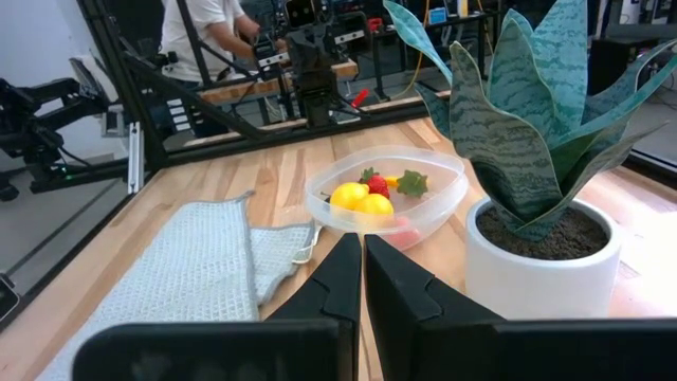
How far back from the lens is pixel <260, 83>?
1.621 metres

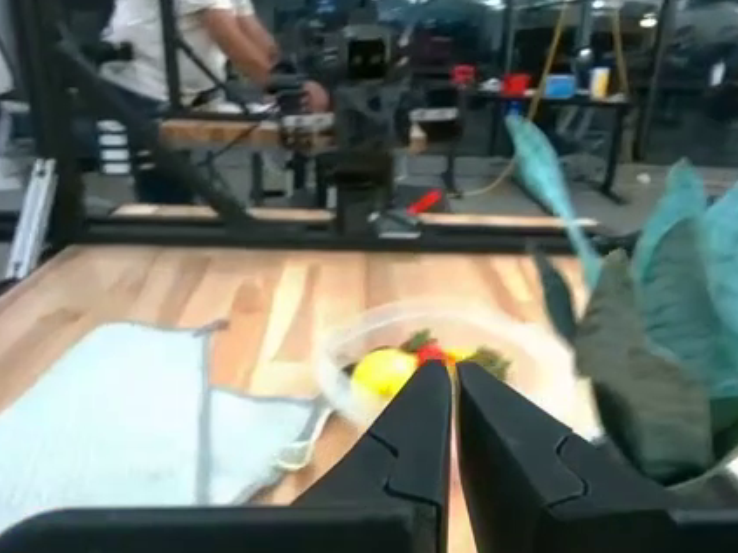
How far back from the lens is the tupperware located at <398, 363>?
0.410 metres

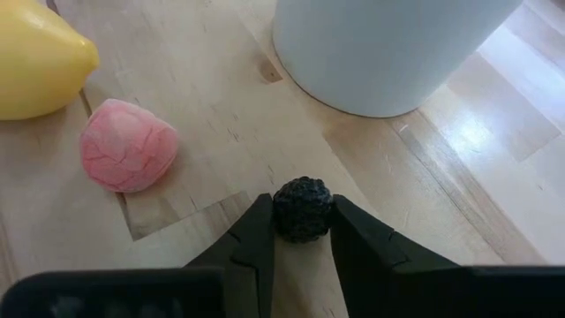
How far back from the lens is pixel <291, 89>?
0.144 metres

